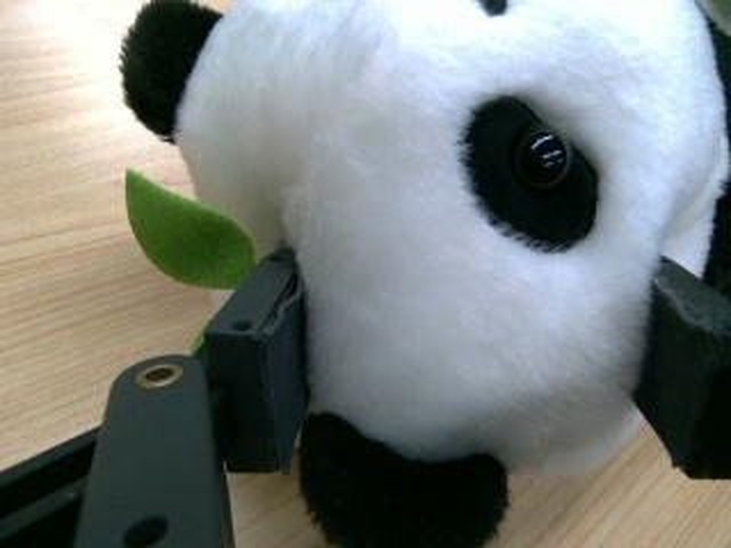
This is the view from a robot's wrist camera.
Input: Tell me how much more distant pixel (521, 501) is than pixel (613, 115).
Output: 6.5 centimeters
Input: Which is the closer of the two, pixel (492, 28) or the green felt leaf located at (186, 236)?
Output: pixel (492, 28)
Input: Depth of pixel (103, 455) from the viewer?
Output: 5.5 centimeters
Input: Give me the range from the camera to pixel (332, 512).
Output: 7.4 centimeters
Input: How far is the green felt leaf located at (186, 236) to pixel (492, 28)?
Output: 7.1 centimeters
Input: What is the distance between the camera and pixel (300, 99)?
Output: 7.8 centimeters
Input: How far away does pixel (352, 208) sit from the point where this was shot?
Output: 7.2 centimeters
